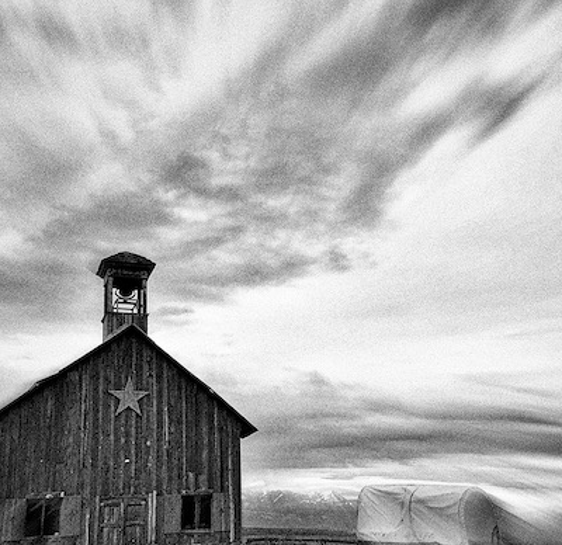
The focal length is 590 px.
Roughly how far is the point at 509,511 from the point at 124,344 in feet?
49.2

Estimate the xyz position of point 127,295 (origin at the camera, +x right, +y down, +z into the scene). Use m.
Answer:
(-6.79, 1.09, 25.65)

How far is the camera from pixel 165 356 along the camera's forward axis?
23220 millimetres

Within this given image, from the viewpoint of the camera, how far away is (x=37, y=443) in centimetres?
2073

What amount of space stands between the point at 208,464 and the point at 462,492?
961 cm

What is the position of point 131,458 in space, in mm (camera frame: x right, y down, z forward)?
(-5666, 7089, 21793)

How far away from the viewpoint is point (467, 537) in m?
17.7

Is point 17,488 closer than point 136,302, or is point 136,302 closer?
point 17,488

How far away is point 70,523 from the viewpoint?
20405 mm

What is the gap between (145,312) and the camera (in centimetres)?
2546

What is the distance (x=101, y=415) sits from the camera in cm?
2185

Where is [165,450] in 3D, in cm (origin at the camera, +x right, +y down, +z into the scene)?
(-449, 692, 2232)

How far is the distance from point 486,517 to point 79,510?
13927 mm

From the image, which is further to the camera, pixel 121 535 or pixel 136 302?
pixel 136 302

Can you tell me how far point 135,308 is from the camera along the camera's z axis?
2548 centimetres

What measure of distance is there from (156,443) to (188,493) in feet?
7.50

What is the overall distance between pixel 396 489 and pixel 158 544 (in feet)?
29.4

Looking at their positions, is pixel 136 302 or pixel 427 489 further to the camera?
pixel 136 302

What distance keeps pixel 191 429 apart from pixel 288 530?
2499 centimetres

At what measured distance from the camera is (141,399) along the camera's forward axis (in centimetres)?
2250

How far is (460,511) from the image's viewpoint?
59.3 feet
